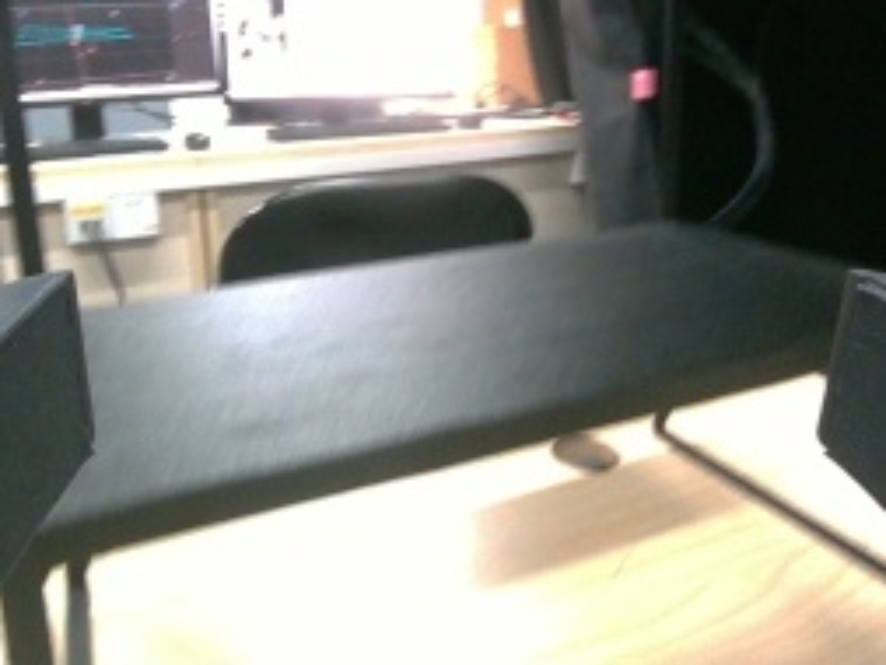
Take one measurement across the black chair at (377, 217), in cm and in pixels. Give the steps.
Actual span: about 41.7 cm
Endpoints: (230, 239), (521, 196)
Apparent span = sqrt((521 - 230)^2 + (239 - 196)^2) = 294 px
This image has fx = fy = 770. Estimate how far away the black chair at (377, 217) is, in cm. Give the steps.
Depth = focal length * actual span / apparent span = 770 * 41.7 / 294 = 109.2 cm
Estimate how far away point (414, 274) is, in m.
0.416
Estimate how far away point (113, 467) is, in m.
0.224
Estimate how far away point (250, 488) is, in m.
0.217
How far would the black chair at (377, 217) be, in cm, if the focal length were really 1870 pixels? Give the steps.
Depth = focal length * actual span / apparent span = 1870 * 41.7 / 294 = 265.2 cm
